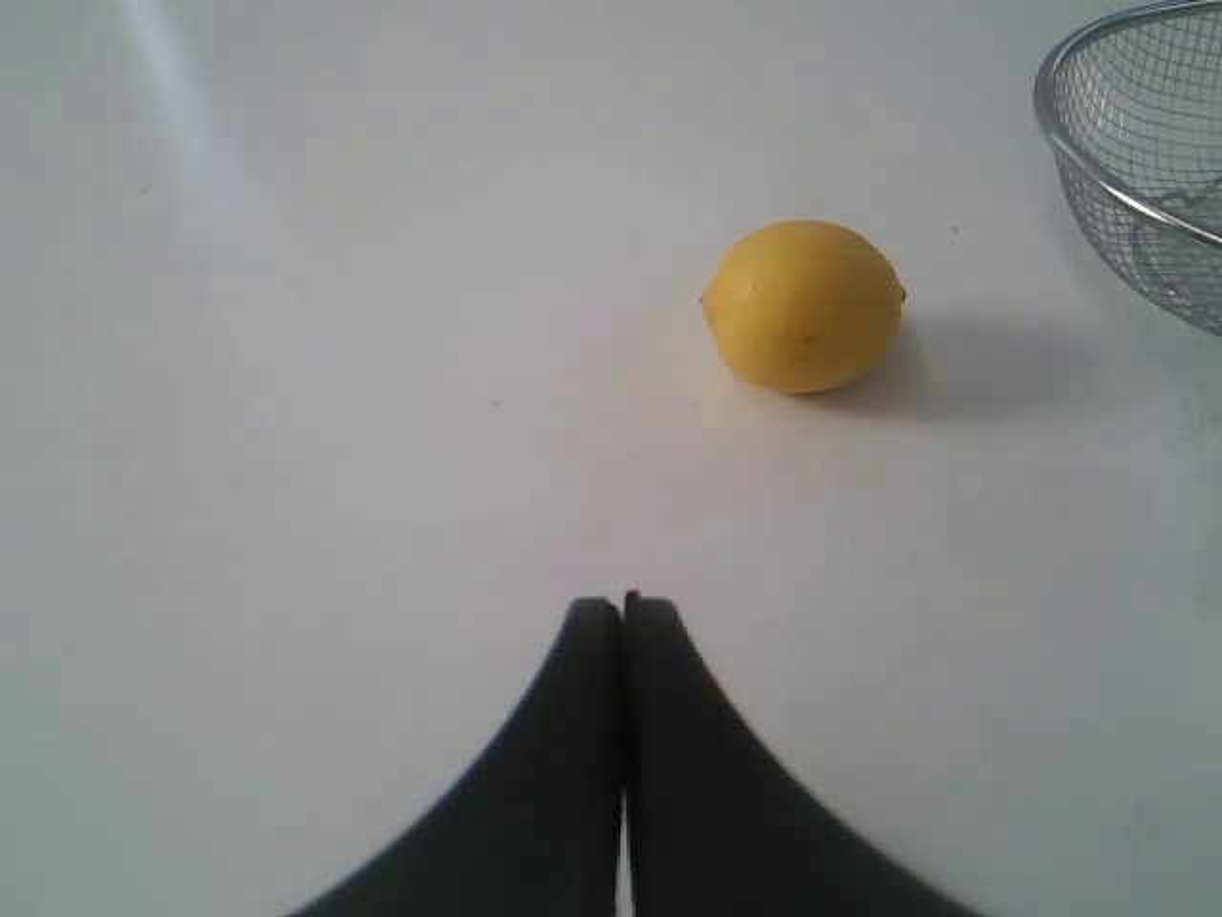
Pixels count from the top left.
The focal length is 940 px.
I'd like to know the width of the lemon.
=> 2.3 inches.
